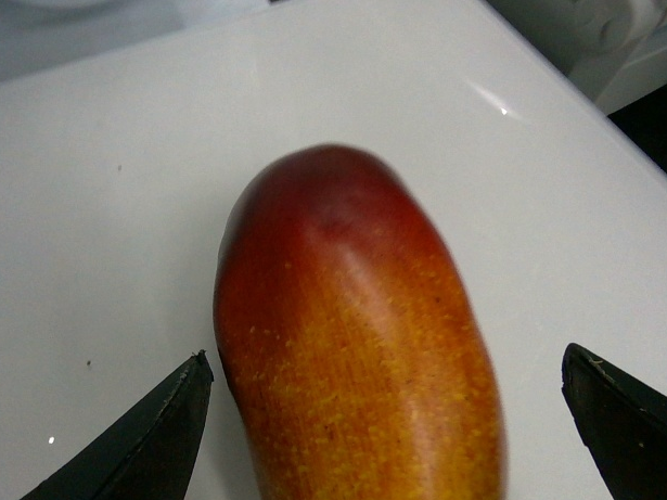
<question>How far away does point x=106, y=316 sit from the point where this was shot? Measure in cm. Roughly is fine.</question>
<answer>15 centimeters.</answer>
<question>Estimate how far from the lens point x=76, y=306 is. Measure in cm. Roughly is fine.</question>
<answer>15 centimeters.</answer>
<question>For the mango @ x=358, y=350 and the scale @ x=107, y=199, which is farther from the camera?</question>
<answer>The scale.</answer>
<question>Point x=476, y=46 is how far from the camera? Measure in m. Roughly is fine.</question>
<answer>0.22 meters.</answer>
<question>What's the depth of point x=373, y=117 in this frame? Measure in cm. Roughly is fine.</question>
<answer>20 centimeters.</answer>
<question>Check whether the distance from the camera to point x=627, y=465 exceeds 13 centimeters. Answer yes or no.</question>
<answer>No.</answer>
